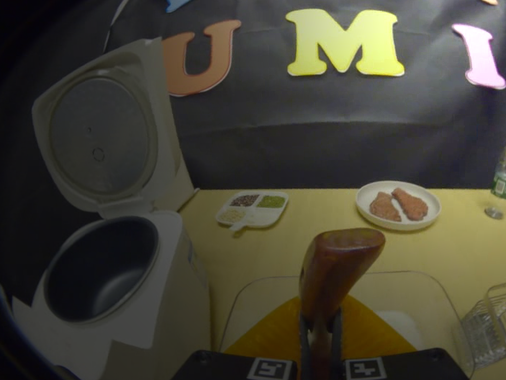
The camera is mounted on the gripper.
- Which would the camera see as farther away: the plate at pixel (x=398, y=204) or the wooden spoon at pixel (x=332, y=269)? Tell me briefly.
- The plate is deeper.
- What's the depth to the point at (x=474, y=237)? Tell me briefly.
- Maybe 11.6 in.
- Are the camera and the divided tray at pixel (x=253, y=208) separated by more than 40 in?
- Nope
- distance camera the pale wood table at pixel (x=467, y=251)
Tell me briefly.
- Roughly 10.8 in.
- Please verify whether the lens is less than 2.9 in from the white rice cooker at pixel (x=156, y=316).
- Nope
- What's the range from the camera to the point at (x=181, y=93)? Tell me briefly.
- Maybe 28.8 in.
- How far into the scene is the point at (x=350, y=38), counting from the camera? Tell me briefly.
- About 20.9 in from the camera.
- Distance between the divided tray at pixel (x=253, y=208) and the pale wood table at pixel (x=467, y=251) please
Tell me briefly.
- 19.5 in or so.
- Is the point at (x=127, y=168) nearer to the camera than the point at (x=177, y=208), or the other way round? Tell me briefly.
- The point at (x=127, y=168) is the nearer one.
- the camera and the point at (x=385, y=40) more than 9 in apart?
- Yep
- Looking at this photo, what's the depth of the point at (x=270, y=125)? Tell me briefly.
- Somewhere near 27.8 in.
